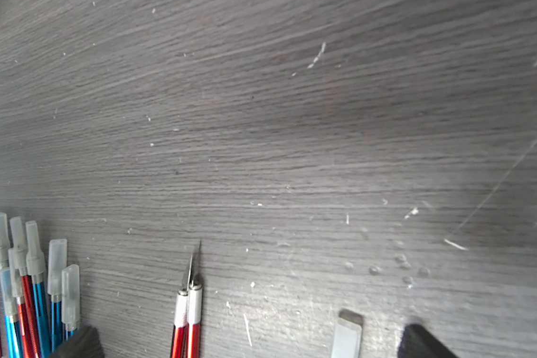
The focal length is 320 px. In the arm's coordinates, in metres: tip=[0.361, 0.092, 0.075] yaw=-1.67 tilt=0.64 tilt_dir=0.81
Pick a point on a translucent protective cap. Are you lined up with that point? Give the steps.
Translucent protective cap: pixel (59, 244)
Going straight down, the gripper lands at: (328, 264)
Offset right in the image ≈ -0.219 m
Offset up in the image ≈ -0.029 m (as if seen from straight overhead; perspective puts the point's pixel above the landing spot)
Image right, in the arm's axes = (cos(yaw), sin(yaw)) = (cos(-1.67), sin(-1.67)) = (-0.099, -0.995)
Image up, in the arm's axes = (-sin(yaw), cos(yaw)) = (0.995, -0.099)
Move = offset right × image right + offset up × image up = -0.219 × (-0.099, -0.995) + (-0.029) × (0.995, -0.099) = (-0.007, 0.221) m
Goal = tip + move = (0.361, 0.092) + (-0.007, 0.221) = (0.354, 0.313) m
Length of the move = √((-0.007)² + 0.221²) = 0.221 m
Lined up (within 0.02 m)? 0.221 ≥ 0.02, so no
